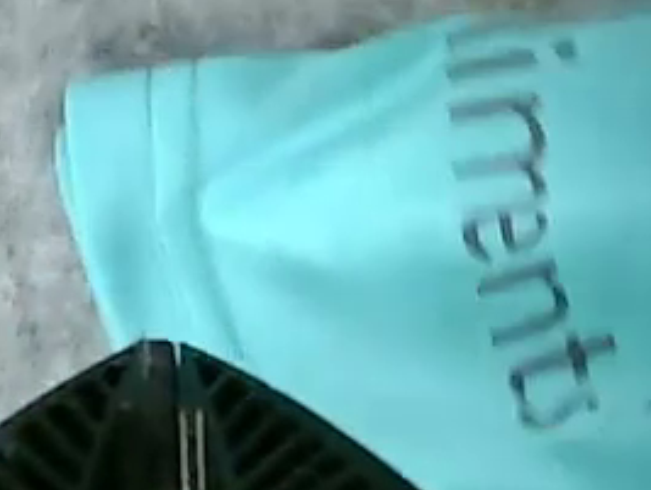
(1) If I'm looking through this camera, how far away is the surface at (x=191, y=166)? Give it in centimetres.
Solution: 16.1 cm
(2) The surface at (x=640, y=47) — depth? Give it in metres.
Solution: 0.161 m
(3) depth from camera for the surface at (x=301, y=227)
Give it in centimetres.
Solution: 16.4 cm
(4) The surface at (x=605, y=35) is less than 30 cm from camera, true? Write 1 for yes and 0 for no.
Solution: 1
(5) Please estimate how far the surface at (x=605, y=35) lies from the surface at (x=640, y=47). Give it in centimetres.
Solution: 0.5 cm
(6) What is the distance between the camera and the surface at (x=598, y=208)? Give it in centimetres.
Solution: 16.5 cm
